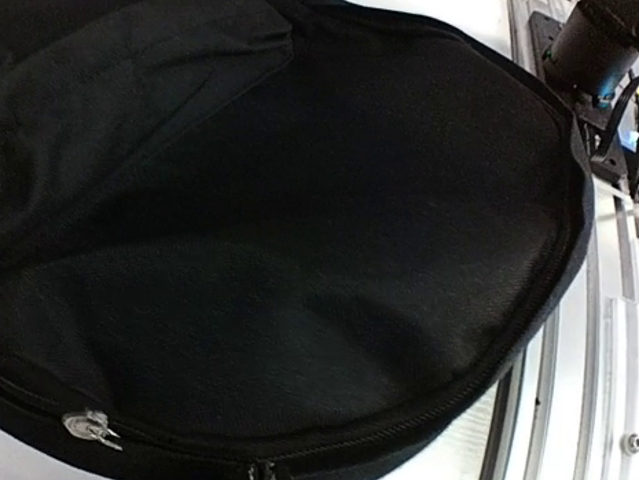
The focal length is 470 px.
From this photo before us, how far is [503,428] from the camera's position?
196 mm

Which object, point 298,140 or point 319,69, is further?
point 319,69

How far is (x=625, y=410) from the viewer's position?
20.1cm

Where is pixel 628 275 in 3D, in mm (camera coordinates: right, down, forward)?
(193, 22, 249)

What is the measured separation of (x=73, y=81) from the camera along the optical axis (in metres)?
0.166

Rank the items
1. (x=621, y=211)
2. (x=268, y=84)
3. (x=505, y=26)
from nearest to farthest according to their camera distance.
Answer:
(x=268, y=84)
(x=621, y=211)
(x=505, y=26)

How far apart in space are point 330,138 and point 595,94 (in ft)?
0.779

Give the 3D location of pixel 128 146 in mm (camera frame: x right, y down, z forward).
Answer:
(-83, -41, 191)

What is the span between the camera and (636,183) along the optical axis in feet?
0.962

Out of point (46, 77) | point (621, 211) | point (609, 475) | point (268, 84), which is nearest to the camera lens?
point (46, 77)

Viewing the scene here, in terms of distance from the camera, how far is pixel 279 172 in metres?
0.207

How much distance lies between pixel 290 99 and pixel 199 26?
2.40 inches

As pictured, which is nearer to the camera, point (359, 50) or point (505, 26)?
point (359, 50)

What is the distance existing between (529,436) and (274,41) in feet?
0.813

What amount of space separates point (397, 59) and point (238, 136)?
109 mm

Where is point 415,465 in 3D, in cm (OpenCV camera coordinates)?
(4.4, 9.7, 18.5)

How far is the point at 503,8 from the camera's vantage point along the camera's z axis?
0.420 m

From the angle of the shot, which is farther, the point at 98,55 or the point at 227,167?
the point at 227,167

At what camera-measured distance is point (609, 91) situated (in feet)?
1.009

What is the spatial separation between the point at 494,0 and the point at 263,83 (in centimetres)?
32.3

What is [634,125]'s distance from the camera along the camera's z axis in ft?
1.078

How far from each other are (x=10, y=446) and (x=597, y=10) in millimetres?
419

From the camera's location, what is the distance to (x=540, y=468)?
0.183 metres
